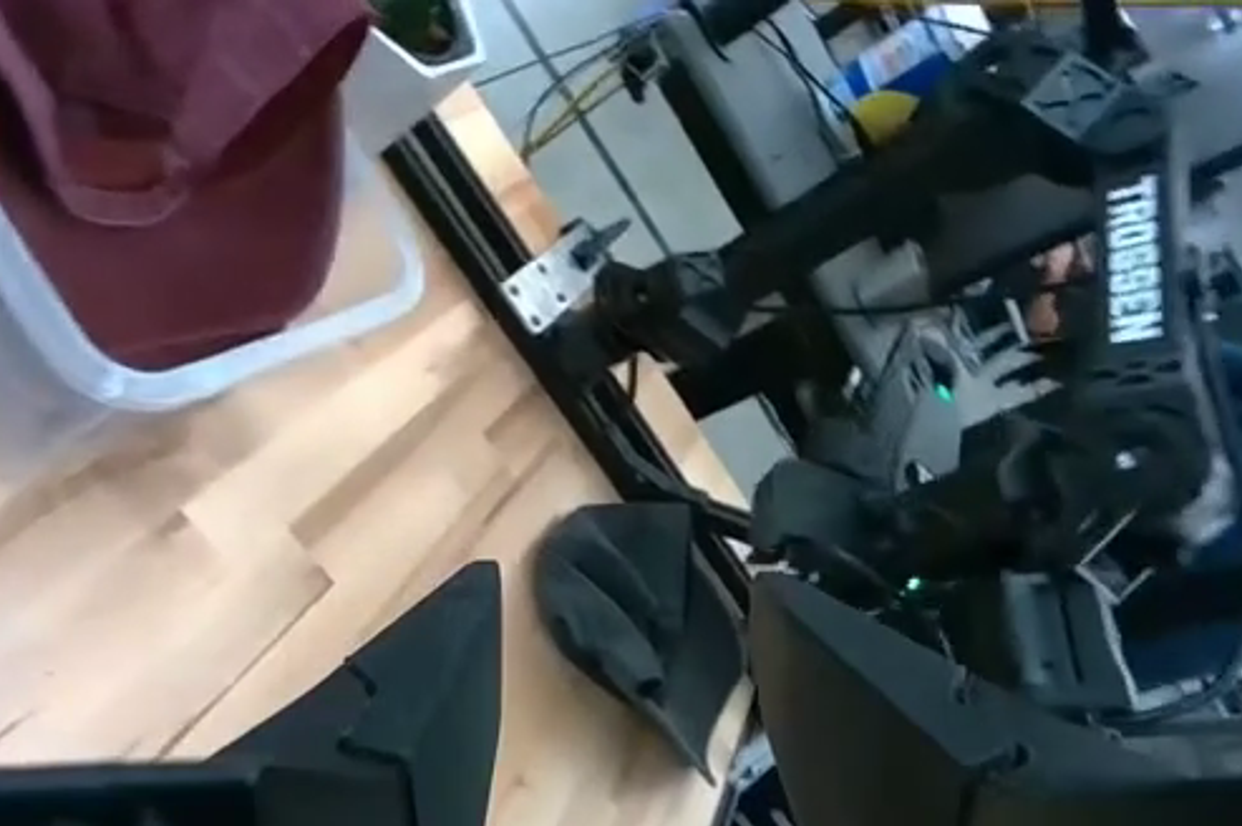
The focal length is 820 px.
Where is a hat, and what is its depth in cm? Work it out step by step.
Position in the image: (638, 620)
Opposite edges: (590, 507), (706, 775)
Apparent size = √((706 − 590)² + (775 − 507)²) = 292 px
Actual size ≈ 23.9 cm
Distance = focal length × actual size ÷ apparent size = 820 × 23.9 ÷ 292 = 67.1 cm
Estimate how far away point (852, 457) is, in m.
0.522
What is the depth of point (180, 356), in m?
0.371
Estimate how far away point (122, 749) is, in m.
0.379
